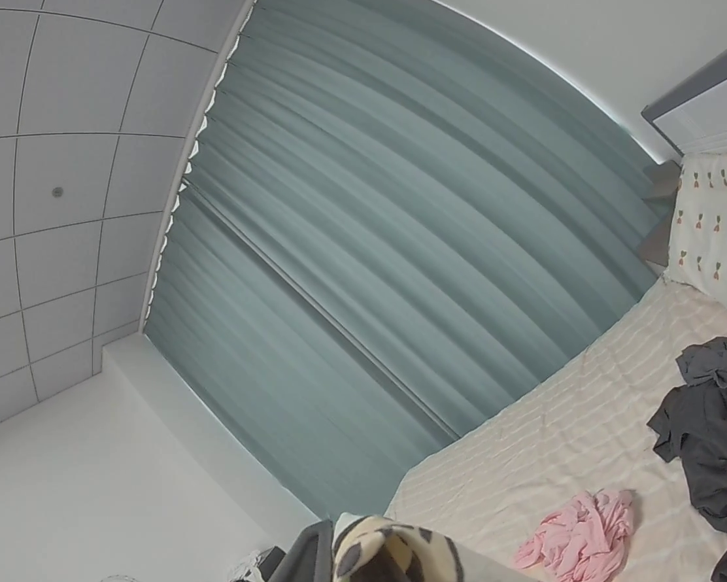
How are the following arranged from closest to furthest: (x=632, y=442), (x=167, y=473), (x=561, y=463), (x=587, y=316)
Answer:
(x=632, y=442) → (x=561, y=463) → (x=587, y=316) → (x=167, y=473)

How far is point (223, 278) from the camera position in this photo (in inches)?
91.25

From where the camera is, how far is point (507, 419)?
1326 mm

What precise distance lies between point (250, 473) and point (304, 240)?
2.047 metres

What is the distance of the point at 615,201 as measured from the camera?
133.8cm

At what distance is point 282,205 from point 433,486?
67.81 inches

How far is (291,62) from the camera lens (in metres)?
1.752

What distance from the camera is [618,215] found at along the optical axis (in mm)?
1347

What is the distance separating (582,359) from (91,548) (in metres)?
3.344

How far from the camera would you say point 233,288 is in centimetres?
229.0

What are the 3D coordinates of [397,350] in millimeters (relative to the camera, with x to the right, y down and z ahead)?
(191, 326, 1866)

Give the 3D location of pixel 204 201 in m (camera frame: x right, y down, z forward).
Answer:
(-1.100, -0.664, 2.234)

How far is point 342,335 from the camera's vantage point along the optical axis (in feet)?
6.545

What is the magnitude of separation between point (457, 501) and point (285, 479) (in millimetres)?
1984

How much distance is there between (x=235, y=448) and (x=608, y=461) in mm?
2807

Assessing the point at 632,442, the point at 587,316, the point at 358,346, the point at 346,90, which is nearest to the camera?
the point at 632,442

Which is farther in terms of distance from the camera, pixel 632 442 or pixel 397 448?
pixel 397 448

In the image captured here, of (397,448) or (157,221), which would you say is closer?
(397,448)

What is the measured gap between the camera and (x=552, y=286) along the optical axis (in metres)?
1.474

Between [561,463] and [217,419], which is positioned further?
[217,419]

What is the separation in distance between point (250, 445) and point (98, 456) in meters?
1.371

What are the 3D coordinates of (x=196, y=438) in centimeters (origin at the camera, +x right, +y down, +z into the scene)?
(-144.3, 124.7, 251.5)

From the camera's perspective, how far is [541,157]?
139.6 centimetres
